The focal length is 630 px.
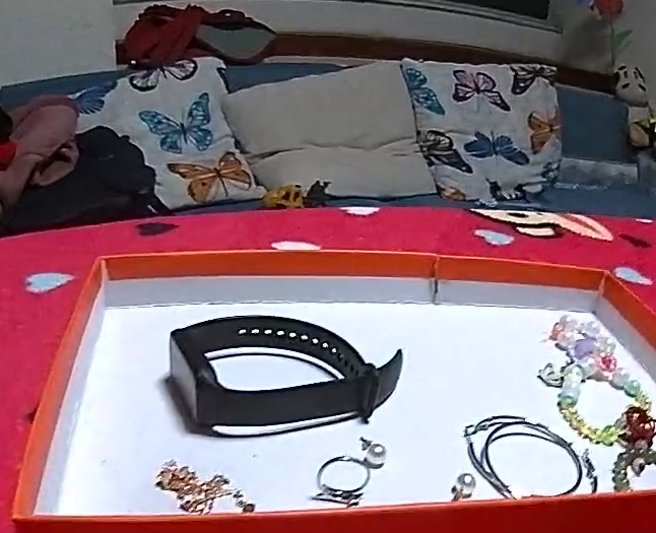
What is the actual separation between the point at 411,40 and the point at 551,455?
2620mm

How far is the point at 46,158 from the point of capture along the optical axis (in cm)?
140.6

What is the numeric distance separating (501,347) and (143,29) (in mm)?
1879

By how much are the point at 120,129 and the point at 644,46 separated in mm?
2120

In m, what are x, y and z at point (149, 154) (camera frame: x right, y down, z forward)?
(-0.466, -0.320, 1.636)

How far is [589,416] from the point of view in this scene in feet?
0.884

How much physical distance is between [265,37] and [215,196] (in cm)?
70.0

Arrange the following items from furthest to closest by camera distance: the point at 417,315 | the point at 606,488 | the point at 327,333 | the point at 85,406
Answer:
the point at 417,315 → the point at 327,333 → the point at 85,406 → the point at 606,488

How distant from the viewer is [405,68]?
6.354 ft

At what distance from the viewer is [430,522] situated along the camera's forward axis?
0.166 meters

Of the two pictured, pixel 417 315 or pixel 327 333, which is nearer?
pixel 327 333

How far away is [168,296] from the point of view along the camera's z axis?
0.328 metres

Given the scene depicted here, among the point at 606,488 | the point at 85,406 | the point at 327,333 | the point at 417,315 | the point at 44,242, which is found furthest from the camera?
the point at 44,242

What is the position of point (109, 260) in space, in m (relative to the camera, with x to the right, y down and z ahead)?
(-0.114, -0.007, 0.317)

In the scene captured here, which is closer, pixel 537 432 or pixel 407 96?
pixel 537 432

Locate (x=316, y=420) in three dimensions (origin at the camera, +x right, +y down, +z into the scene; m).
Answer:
(-0.005, 0.062, 0.247)

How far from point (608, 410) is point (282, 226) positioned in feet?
0.907

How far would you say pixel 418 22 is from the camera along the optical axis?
2636mm

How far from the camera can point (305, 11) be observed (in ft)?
8.098

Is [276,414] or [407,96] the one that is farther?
[407,96]

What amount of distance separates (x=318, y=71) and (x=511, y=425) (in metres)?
1.837

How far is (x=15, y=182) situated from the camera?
132.8 cm

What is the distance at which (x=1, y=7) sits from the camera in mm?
1654
